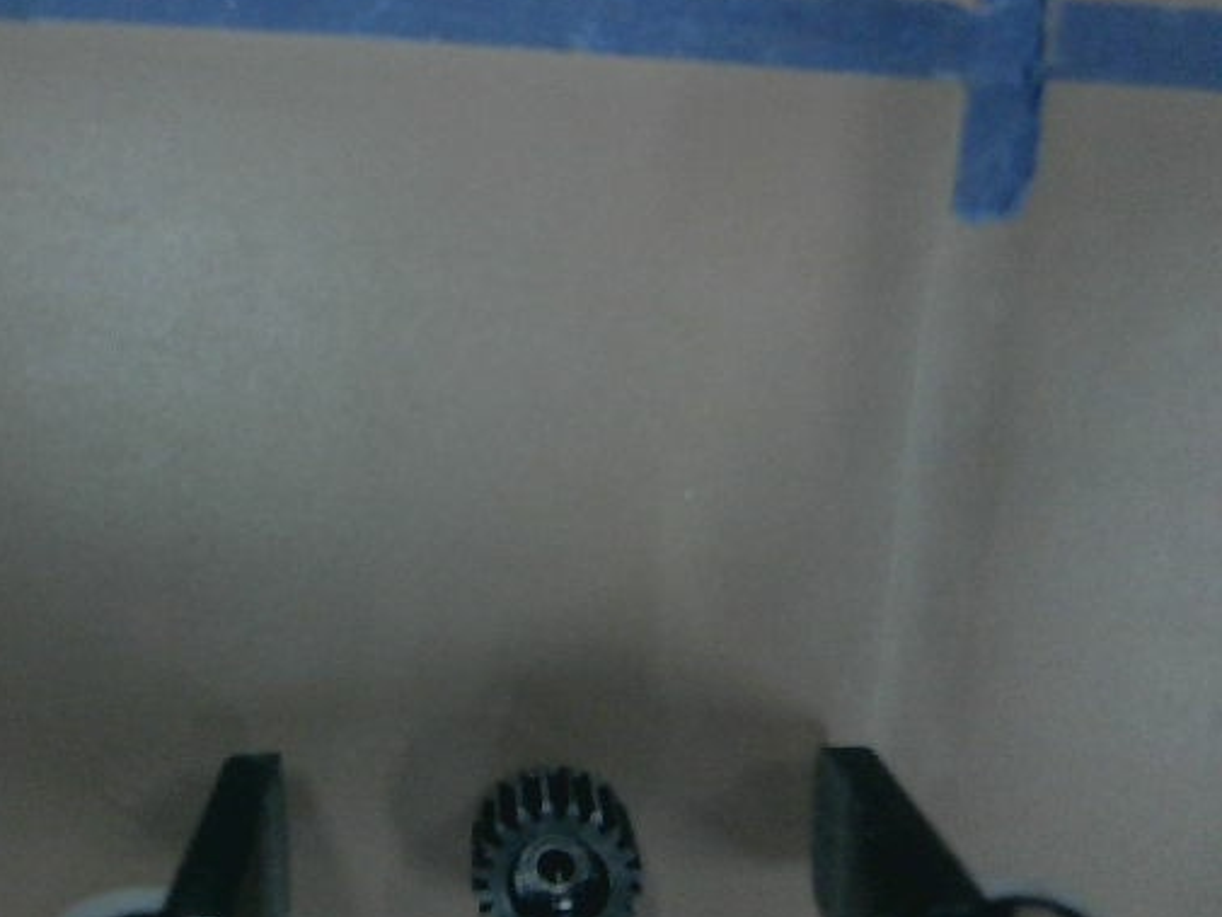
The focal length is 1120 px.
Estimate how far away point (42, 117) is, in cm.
14.1
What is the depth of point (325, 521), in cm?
14.7
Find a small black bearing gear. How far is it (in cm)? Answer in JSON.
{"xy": [557, 862], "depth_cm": 14.7}
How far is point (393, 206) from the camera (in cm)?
14.1
